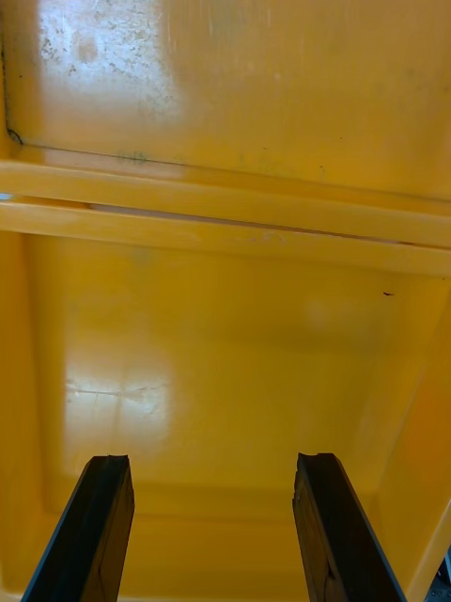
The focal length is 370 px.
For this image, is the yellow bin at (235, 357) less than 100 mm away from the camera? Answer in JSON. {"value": false}
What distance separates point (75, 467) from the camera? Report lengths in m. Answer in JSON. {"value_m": 0.315}
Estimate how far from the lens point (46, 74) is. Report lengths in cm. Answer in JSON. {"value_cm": 21.0}
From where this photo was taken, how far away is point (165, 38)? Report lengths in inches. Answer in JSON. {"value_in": 8.1}
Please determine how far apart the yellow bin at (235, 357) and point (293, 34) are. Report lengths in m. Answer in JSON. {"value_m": 0.211}
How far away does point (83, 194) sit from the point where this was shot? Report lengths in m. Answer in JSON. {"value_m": 0.173}
